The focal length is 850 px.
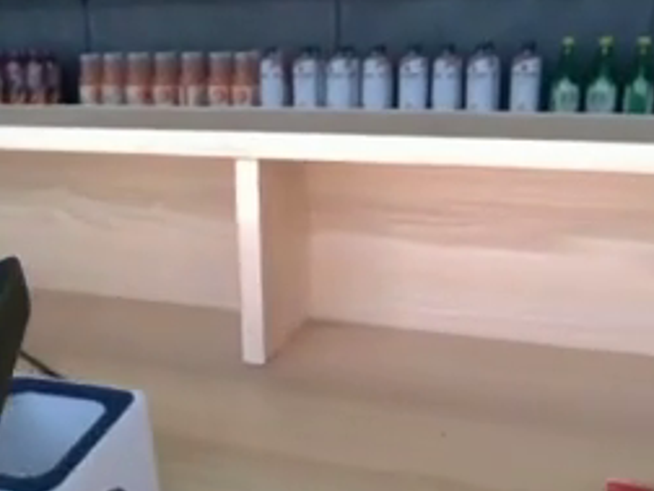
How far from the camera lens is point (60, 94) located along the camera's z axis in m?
2.20

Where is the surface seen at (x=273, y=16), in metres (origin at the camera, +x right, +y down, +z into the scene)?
(-0.125, -0.537, 2.084)

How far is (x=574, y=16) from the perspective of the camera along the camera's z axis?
73.76 inches

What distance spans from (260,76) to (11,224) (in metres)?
1.27

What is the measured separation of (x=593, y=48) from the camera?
187.4 cm

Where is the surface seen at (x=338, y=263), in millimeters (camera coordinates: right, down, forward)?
(10, 16, 663)

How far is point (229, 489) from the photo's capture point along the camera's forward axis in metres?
0.46

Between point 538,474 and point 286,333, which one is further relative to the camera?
point 286,333

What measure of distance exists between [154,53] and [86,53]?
0.19 meters

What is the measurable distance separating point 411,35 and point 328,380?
1559 millimetres

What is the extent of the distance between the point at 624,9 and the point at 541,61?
197 mm

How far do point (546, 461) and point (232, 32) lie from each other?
5.895ft

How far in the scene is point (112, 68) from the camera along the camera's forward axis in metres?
2.07

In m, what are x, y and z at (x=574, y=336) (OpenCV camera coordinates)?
(0.180, 0.067, 0.618)

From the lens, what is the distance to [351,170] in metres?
0.64

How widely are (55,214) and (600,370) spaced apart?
1.559 ft

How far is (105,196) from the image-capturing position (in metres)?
0.73

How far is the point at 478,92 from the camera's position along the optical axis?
1880mm

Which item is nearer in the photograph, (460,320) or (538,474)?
(538,474)

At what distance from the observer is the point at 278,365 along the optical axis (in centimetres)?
60.6

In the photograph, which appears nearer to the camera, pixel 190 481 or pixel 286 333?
pixel 190 481
